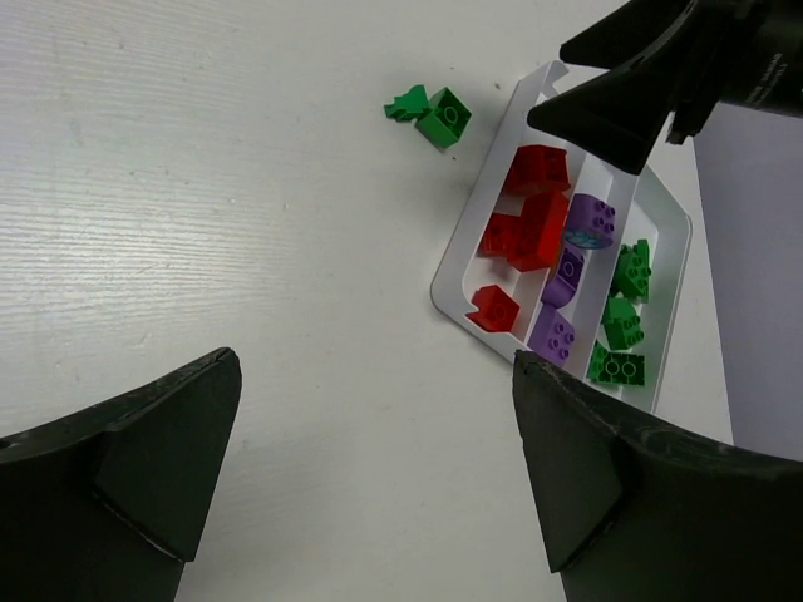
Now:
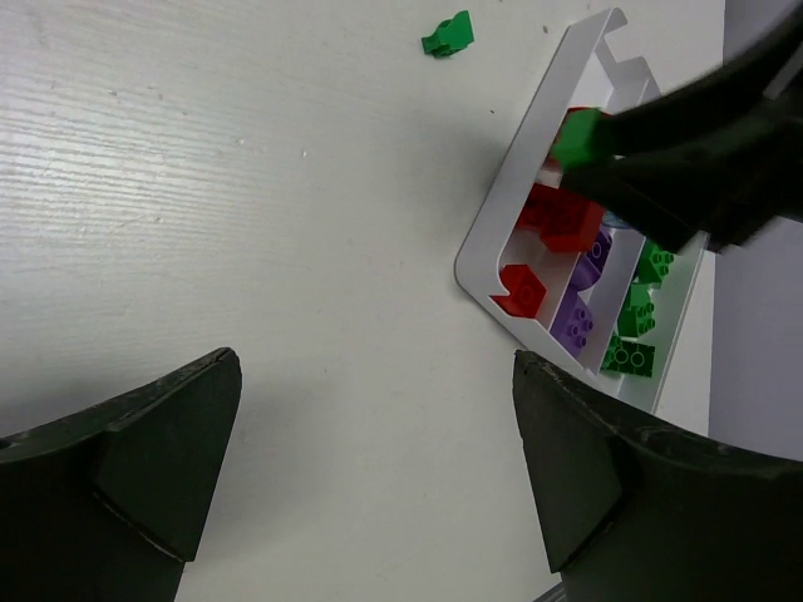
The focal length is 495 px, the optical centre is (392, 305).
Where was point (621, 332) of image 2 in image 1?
[611, 346]
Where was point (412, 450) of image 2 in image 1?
[405, 459]
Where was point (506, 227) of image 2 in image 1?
[470, 247]
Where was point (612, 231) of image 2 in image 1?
[586, 252]
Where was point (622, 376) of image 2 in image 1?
[620, 386]
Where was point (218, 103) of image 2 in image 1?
[213, 173]
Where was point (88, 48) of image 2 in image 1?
[112, 142]
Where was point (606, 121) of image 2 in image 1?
moved
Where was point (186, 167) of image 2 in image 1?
[189, 224]
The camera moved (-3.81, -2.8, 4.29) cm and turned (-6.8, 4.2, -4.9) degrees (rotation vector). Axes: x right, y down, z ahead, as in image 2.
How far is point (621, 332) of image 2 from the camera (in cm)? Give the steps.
In image 1: (611, 346)
Lens distortion: small
Without the rotation = (611, 346) rotated by (6.8, -4.2, 4.9) degrees = (566, 303)
Disparity in x = 566 − 621 = -55 px
Pixels from centre = 566 − 392 = 174 px
Depth = (focal length × move right − pixels from centre × move ahead) / disparity = (495 × (-3.81) − 174 × 4.29) / (-55) = (-1885.95 − 746.46) / (-55) = -2632.41 / (-55) = 47.9 cm
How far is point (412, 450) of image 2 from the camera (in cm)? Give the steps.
In image 1: (405, 459)
Lens distortion: small
Without the rotation = (405, 459) rotated by (6.8, -4.2, 4.9) degrees = (358, 396)
Disparity in x = 358 − 412 = -54 px
Pixels from centre = 358 − 392 = -34 px
Depth = (focal length × move right − pixels from centre × move ahead) / disparity = (495 × (-3.81) − (-34) × 4.29) / (-54) = (-1885.95 − (-145.86)) / (-54) = -1740.09 / (-54) = 32.2 cm
